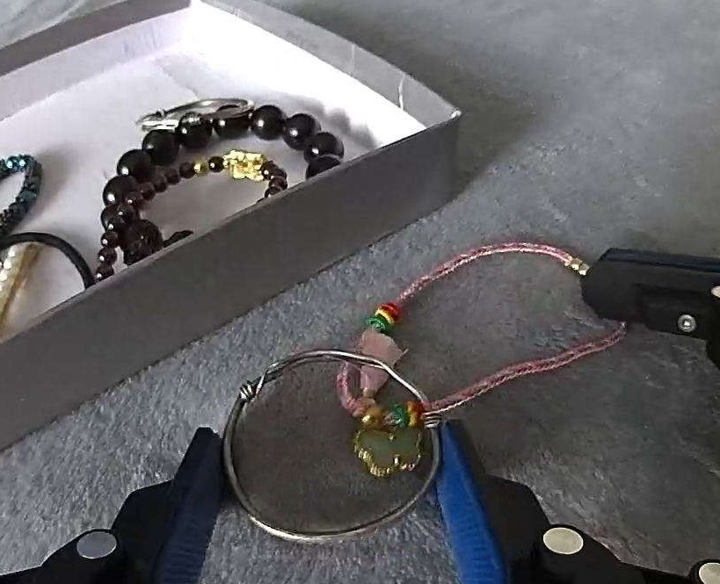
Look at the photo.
Prompt: I'd like the distance from the camera to the spot at pixel <7, 423>.
Response: About 109 mm from the camera.

Prompt: Is the spot at pixel <470, 349> nearer than 70 mm to the camera or not? Return a boolean.
Response: false

Prompt: camera-to-spot at pixel <621, 28> minus camera-to-spot at pixel <145, 195>?
Response: Depth difference is 166 mm.

Prompt: Distance of the spot at pixel <603, 136> from the lens?
Response: Depth: 226 mm.

Prompt: Measure the straight-line distance from the spot at pixel <145, 195> to the spot at pixel <621, 28>.
Response: Close to 355 mm.

Prompt: How far from the spot at pixel <374, 279> is the spot at pixel <7, 423>?
Response: My estimate is 110 mm.

Prompt: How far back from the lens is the spot at pixel <374, 279>?
Response: About 160 mm from the camera.

Prompt: What's the depth of the spot at pixel <319, 468> in this frame?
Response: 120 mm, roughly.

